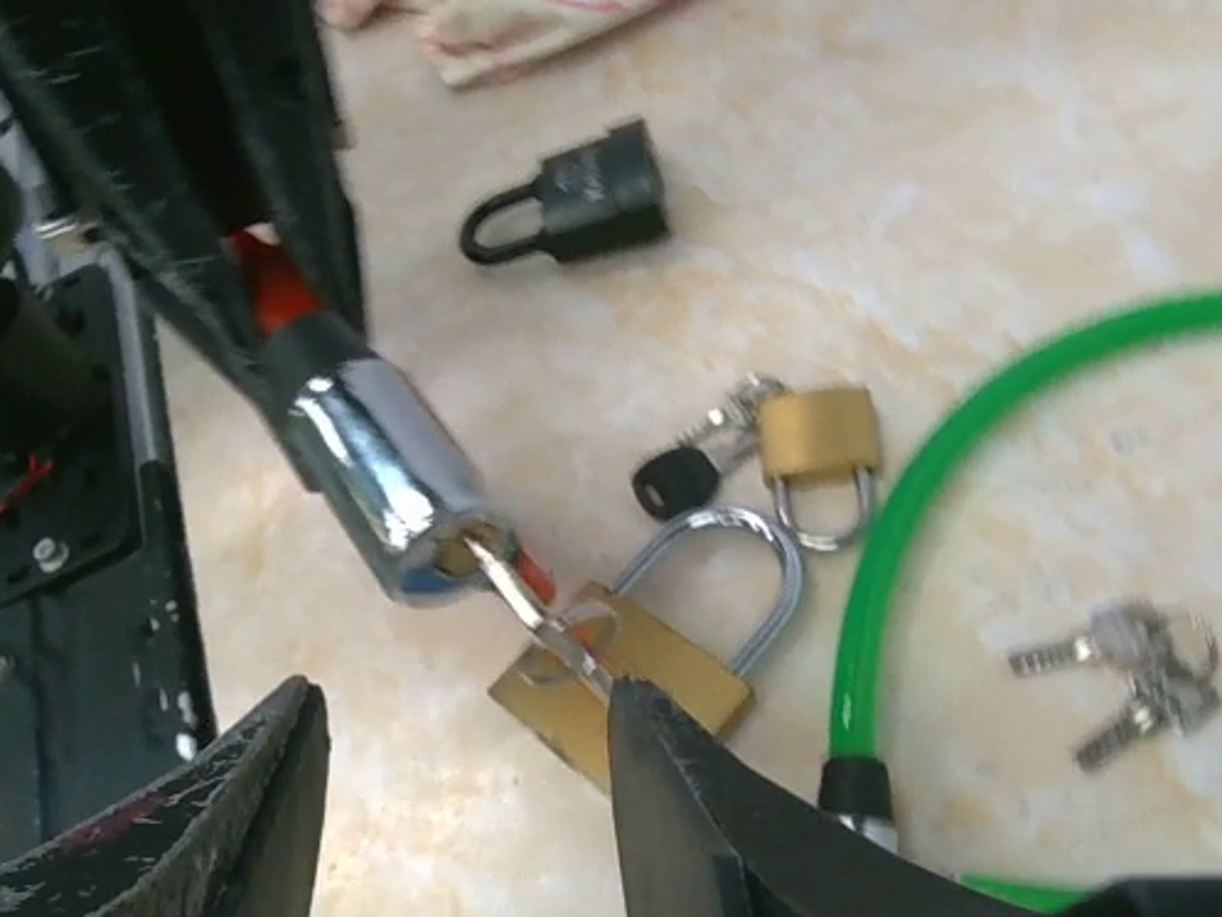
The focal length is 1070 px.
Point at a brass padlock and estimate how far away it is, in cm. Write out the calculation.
Position in the image: (819, 426)
Opposite edges: (764, 478), (882, 463)
Size in the image = √((882 - 764)² + (478 - 463)²) = 119 px
True size ≈ 3.7 cm
Distance = focal length · true size / size in the image = 1070 · 3.7 / 119 = 33.3 cm
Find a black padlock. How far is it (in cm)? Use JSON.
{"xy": [593, 190], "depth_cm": 42.7}
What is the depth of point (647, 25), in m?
0.515
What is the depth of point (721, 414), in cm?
37.6
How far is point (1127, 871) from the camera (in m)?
0.263
